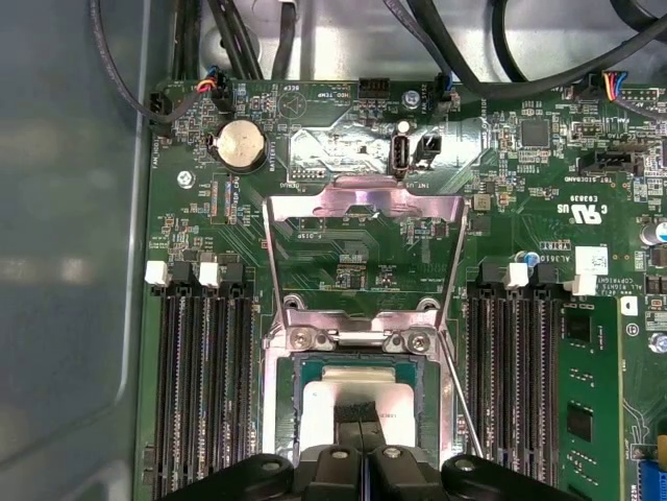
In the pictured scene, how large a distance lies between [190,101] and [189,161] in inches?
1.01

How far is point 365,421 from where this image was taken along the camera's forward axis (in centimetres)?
14.3

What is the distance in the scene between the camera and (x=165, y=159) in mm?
176

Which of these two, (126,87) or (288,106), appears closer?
(126,87)

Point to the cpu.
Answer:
(323, 406)

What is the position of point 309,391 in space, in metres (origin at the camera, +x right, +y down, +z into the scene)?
(-0.009, 0.053, 0.159)

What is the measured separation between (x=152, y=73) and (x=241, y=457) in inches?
6.52

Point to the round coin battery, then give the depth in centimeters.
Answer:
(241, 142), 16.9 centimeters

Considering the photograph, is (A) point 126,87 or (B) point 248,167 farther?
(B) point 248,167

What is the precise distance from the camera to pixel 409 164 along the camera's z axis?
17.3cm

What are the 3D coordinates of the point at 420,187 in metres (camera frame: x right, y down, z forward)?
(0.037, -0.028, 0.170)

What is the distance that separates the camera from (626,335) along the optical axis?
16.5cm

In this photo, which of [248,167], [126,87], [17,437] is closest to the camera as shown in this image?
[17,437]

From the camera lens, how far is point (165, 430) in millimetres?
166

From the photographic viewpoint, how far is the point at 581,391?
147mm

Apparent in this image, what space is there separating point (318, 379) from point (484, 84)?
13.2 centimetres

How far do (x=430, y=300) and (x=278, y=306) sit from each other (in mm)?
62

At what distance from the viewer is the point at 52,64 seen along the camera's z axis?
0.12 meters

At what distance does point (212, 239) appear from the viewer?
173 mm
